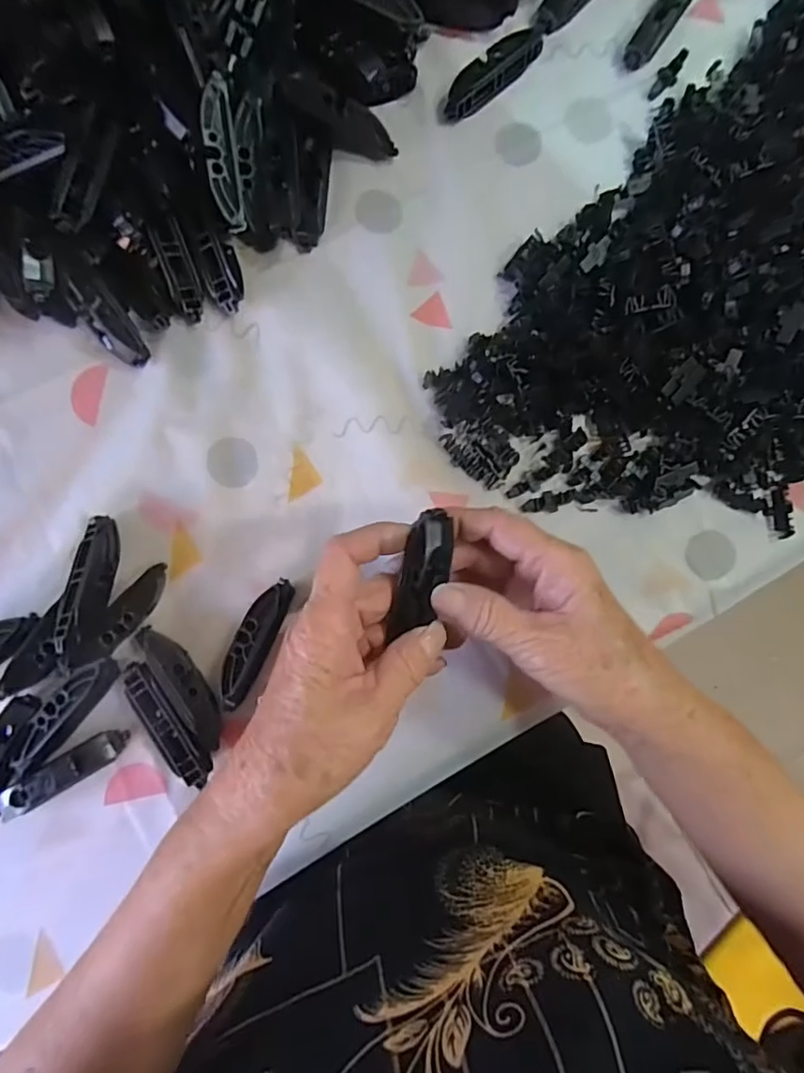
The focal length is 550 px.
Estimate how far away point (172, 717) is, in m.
0.317
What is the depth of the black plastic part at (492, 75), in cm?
36.6
